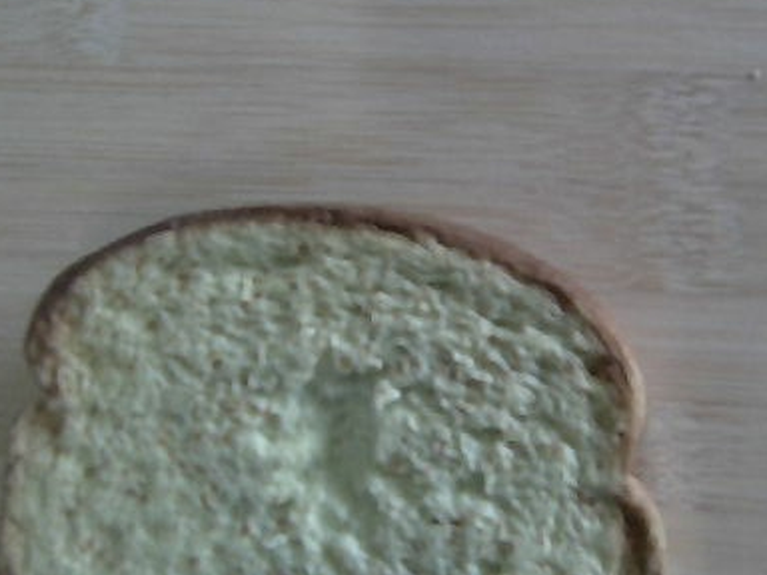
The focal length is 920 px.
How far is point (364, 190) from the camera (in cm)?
16.7
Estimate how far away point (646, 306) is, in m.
0.161
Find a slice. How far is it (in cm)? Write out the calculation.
Position in the image: (322, 456)
Opposite edges: (10, 456), (630, 456)
Apparent size = 630 − 10 = 620 px
True size ≈ 10.3 cm
Distance from the camera = focal length × true size / apparent size = 920 × 10.3 / 620 = 15.3 cm
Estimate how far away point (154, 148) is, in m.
0.173
